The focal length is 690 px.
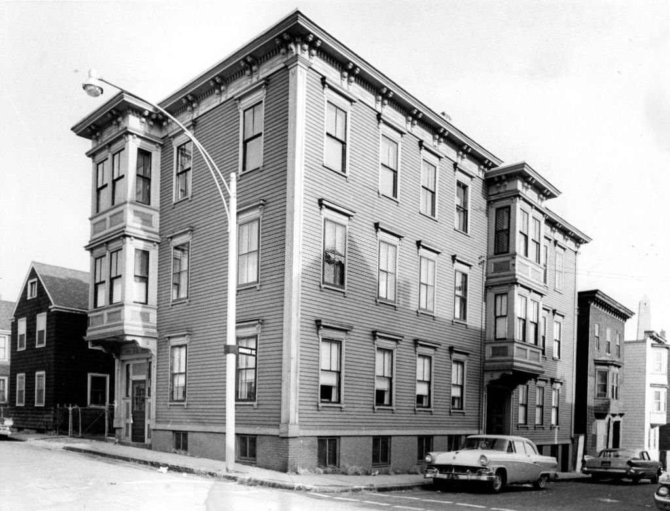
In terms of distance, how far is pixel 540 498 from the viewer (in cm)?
1811

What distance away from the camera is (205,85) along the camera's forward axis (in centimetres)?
2308

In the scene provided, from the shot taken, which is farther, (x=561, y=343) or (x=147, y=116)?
(x=561, y=343)

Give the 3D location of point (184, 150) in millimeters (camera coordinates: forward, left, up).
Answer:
(24234, 5255, 3664)

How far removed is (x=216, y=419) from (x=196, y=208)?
7025mm

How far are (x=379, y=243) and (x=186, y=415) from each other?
336 inches

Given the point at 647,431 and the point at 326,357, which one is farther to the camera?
the point at 647,431

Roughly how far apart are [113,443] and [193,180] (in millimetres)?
10028

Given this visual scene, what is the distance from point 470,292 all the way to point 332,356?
9842mm

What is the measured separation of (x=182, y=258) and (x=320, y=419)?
780cm

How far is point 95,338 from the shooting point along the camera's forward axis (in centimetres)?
2494

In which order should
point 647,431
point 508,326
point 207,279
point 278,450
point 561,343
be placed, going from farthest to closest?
point 647,431 → point 561,343 → point 508,326 → point 207,279 → point 278,450

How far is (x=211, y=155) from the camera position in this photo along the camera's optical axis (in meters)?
23.3

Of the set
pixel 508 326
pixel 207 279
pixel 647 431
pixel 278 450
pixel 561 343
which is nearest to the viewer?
pixel 278 450

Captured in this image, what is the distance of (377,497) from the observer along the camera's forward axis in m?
16.0

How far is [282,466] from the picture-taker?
18.8 m

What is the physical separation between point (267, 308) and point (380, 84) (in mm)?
8499

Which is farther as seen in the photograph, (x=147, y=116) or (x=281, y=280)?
(x=147, y=116)

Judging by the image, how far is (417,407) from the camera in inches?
966

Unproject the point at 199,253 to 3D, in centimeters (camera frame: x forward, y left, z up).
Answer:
(2311, 453, 7)

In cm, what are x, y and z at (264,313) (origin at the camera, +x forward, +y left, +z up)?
(2022, 207, -170)

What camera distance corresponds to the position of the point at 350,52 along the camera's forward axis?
70.0 feet

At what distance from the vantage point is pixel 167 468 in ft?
60.3
